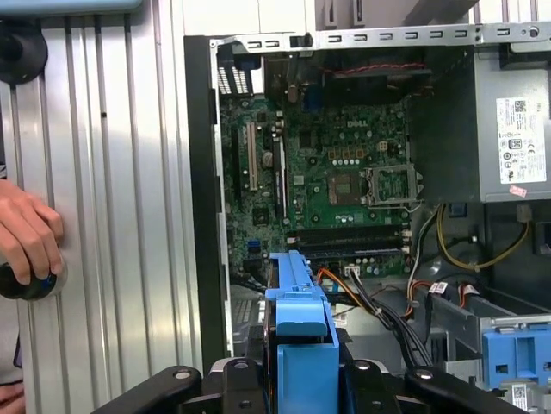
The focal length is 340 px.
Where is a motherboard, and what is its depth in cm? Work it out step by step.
Position in the image: (320, 183)
Endpoints: (316, 267), (319, 109)
Span in pixels = sqrt((319 - 316)^2 + (267 - 109)^2) = 158 px
Real span ≈ 20.4 cm
Depth = focal length * real span / span in pixels = 340 * 20.4 / 158 = 43.9 cm
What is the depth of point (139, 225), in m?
0.464
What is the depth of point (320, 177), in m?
0.447
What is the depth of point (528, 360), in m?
0.303
